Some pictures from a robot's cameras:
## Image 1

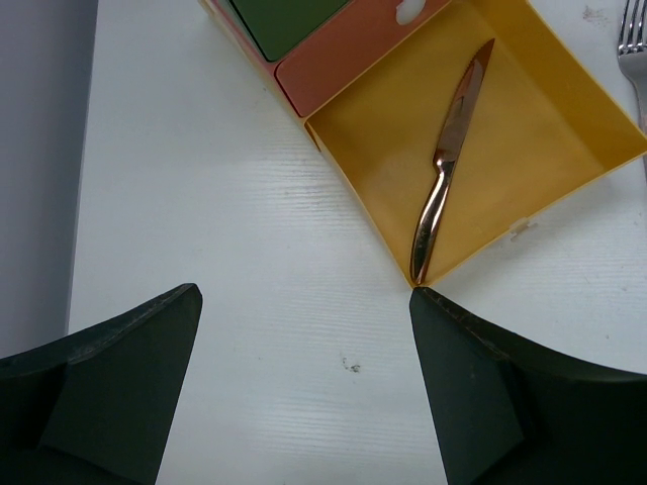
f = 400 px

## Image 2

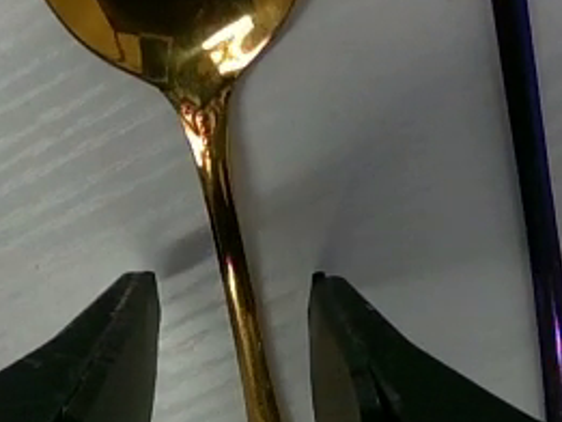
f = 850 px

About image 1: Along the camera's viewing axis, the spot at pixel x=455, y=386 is 10.3 centimetres out.
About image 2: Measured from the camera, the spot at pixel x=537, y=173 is 14.3 centimetres away.
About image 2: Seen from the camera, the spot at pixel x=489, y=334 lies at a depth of 15.8 centimetres.
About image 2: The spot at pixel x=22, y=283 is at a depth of 15.7 centimetres.
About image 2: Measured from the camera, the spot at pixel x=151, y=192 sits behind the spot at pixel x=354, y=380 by 5.0 centimetres.
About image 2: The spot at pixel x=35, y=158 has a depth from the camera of 14.6 centimetres.
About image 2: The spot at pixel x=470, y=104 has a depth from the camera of 14.0 centimetres.
